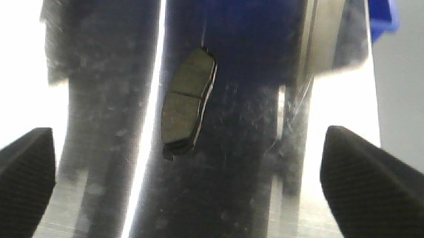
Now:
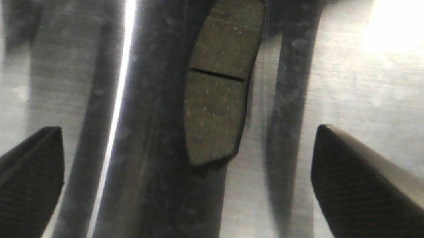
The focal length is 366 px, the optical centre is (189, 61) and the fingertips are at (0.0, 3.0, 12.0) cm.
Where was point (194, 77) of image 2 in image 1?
[170, 95]
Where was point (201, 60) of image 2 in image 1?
[175, 86]
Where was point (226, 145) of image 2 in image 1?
[185, 132]
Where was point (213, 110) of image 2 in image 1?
[179, 112]
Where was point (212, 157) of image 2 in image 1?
[176, 138]
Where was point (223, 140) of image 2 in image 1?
[184, 128]
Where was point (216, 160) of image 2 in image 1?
[178, 141]
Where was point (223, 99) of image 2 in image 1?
[186, 106]
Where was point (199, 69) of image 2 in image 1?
[173, 90]
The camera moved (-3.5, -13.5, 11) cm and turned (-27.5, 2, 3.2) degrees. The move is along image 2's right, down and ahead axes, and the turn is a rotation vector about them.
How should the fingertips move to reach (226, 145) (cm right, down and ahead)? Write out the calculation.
Same point in image 1: (185, 132)
Lens distortion: small
Without the rotation = (185, 132) rotated by (27.5, -2, -3.2) degrees = (171, -47)
Disparity in y = -47 - 145 = -192 px
Pixels from centre = -47 - 61 = -108 px
Depth = (focal length * move down - pixels from centre * move ahead) / disparity = (366 * (-13.5) - (-108) * 11) / (-192) = (-4941 - (-1188)) / (-192) = -3753 / (-192) = 19.5 cm
Right of the camera = (x - centre x) * depth / focal length = (226 - 189) * 19.5 / 366 = 2.0 cm
Down from the camera = (y - centre y) * depth / focal length = (145 - 61) * 19.5 / 366 = 4.5 cm
From the fingertips = (right, down, depth) - fingertips = (2.0, 4.5, 19.5) - (0.0, 3.0, 12.0) = (2.0, 1.5, 7.5) cm
Between the fingers? no
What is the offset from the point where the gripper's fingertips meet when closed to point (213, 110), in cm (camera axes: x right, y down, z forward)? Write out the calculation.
Same point in image 1: (179, 112)
Lens distortion: small
Without the rotation = (179, 112) rotated by (27.5, -2, -3.2) degrees = (163, -68)
Disparity in y = -68 - 110 = -178 px
Pixels from centre = -68 - 61 = -129 px
Depth = (focal length * move down - pixels from centre * move ahead) / disparity = (366 * (-13.5) - (-129) * 11) / (-178) = (-4941 - (-1419)) / (-178) = -3522 / (-178) = 19.8 cm
Right of the camera = (x - centre x) * depth / focal length = (213 - 189) * 19.8 / 366 = 1.3 cm
Down from the camera = (y - centre y) * depth / focal length = (110 - 61) * 19.8 / 366 = 2.7 cm
From the fingertips = (right, down, depth) - fingertips = (1.3, 2.7, 19.8) - (0.0, 3.0, 12.0) = (1.3, -0.3, 7.8) cm
Between the fingers? no
